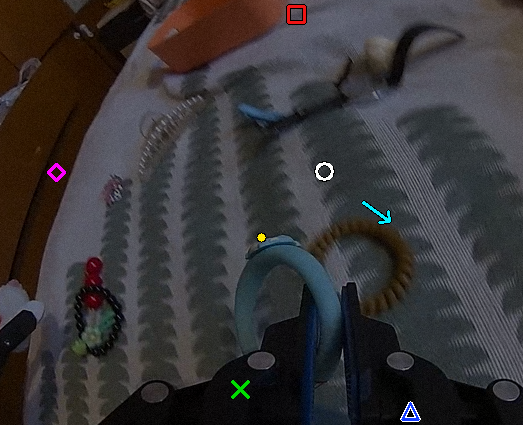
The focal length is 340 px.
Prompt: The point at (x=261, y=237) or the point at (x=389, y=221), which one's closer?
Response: The point at (x=389, y=221) is in front.

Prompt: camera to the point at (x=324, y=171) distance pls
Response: It's about 218 millimetres away.

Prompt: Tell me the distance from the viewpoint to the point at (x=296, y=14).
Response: Looks like 369 millimetres.

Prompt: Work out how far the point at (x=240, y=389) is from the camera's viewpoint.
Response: I'd estimate 70 millimetres.

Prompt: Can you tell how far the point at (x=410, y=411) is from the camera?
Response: I'd say 60 millimetres.

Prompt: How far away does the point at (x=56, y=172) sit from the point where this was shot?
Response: Close to 1041 millimetres.

